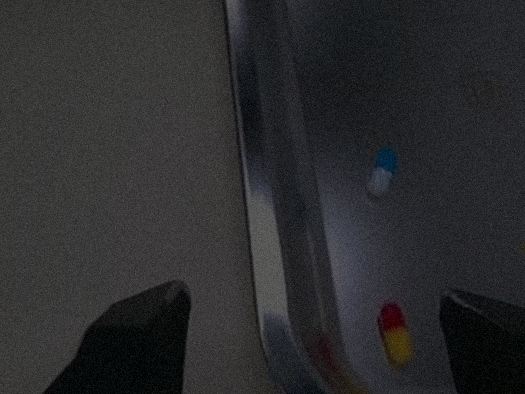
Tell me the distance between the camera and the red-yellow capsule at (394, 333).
20.6cm
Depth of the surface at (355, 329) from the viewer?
21.0cm
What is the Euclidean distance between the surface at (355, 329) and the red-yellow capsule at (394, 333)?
1.4cm
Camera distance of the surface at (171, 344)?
9.1cm
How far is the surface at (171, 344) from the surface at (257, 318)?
9.6cm
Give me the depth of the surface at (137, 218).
23.3cm
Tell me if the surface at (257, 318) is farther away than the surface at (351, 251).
no
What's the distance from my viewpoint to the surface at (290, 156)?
24.6cm
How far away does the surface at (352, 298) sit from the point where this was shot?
21.7cm
